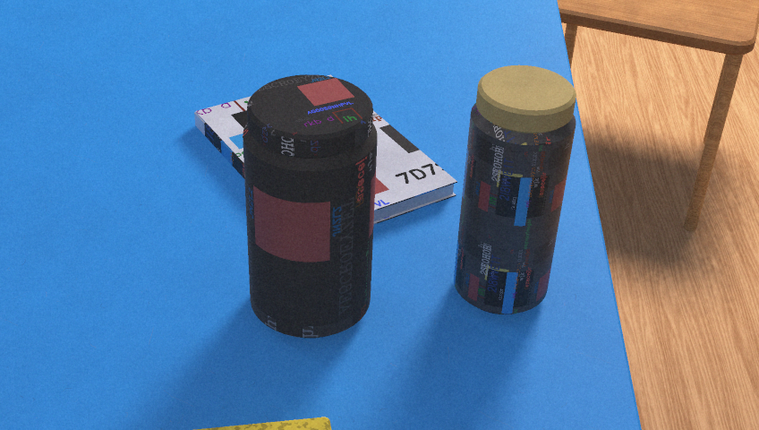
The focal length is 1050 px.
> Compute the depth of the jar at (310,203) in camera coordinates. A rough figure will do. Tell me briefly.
Looks like 58 cm.
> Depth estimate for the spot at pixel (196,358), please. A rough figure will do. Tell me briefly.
Approximately 63 cm.
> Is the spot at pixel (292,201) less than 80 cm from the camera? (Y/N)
Y
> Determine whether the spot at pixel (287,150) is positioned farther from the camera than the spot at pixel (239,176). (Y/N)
N
